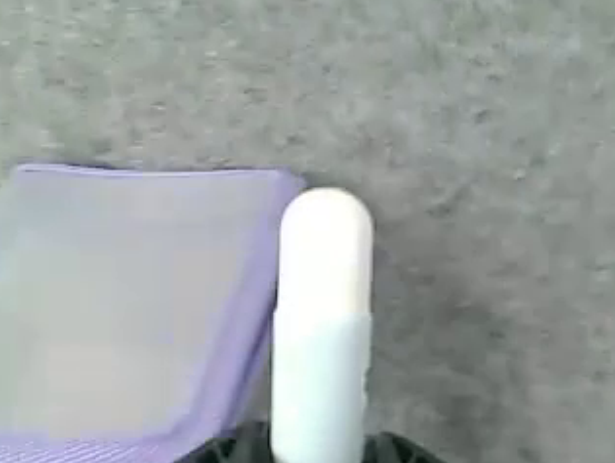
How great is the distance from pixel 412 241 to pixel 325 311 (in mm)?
233

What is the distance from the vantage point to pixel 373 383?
0.335 meters

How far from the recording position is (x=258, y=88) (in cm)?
38.8

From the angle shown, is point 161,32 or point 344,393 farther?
point 161,32

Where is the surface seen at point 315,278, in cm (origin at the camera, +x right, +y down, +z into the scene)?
(0.1, 0.6, 12.0)

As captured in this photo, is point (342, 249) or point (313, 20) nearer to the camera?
point (342, 249)

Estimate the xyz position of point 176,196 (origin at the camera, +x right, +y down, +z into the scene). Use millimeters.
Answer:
(-52, -14, 360)

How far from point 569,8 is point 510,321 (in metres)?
0.133

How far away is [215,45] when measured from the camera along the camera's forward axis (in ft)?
1.314

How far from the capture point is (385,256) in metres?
0.350

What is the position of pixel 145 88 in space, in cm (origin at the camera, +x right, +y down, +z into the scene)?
(-7.1, -6.2, 40.2)

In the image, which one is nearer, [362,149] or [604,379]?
[604,379]

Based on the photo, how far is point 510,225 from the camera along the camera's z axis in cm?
34.1

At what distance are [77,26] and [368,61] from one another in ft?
0.452

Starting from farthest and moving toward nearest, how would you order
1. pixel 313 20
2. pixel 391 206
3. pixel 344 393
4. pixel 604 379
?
pixel 313 20, pixel 391 206, pixel 604 379, pixel 344 393

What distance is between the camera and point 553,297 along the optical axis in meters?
0.327

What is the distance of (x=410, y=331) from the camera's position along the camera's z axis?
13.30 inches

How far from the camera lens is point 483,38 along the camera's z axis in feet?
1.211

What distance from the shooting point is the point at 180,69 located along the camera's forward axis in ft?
1.315

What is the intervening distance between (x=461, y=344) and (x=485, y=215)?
0.173 feet

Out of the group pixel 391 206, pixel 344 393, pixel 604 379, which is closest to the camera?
pixel 344 393

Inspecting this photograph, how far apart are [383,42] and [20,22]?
0.172 meters

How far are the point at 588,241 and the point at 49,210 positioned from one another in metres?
0.213
